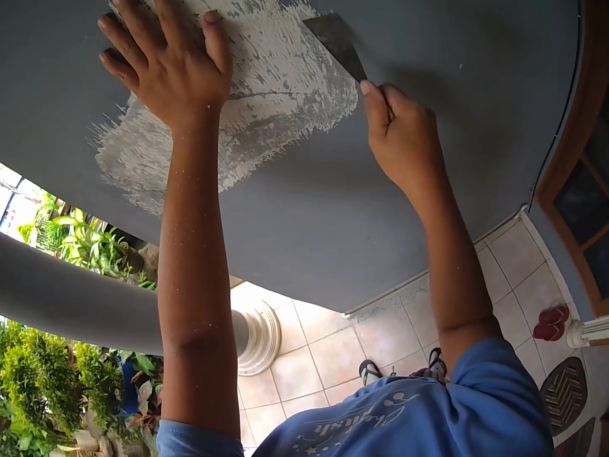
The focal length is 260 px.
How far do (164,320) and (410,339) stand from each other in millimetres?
1303

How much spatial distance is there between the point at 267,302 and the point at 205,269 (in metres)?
1.510

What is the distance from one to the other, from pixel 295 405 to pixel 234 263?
1.164m

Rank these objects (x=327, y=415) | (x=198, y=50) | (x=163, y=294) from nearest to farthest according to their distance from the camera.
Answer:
(x=198, y=50) < (x=163, y=294) < (x=327, y=415)

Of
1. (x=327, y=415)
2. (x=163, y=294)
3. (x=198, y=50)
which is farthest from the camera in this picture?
(x=327, y=415)

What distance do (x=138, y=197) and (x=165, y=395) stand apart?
0.888 ft

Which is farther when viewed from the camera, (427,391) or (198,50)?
(427,391)

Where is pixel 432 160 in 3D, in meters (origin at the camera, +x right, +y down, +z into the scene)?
(0.124, -0.064, 0.219)

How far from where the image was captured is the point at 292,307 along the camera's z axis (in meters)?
1.587

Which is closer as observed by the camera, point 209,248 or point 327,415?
point 209,248

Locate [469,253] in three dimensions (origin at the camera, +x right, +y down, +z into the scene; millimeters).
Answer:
(197, 30, 260)

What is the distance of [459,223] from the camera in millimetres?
246

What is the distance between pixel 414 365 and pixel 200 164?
1233mm

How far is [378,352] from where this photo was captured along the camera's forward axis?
1245 mm

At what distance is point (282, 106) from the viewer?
0.955 ft

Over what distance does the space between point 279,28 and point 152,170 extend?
23.7 centimetres

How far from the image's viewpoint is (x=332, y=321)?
143.1 cm

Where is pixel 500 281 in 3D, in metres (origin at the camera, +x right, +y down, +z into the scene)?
(1.066, 0.281, 1.071)

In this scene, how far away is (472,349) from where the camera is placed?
234mm

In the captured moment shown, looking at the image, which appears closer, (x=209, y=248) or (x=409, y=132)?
(x=409, y=132)

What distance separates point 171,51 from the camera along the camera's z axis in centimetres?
16.8

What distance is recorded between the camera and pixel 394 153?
0.732ft

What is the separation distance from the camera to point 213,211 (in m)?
0.246
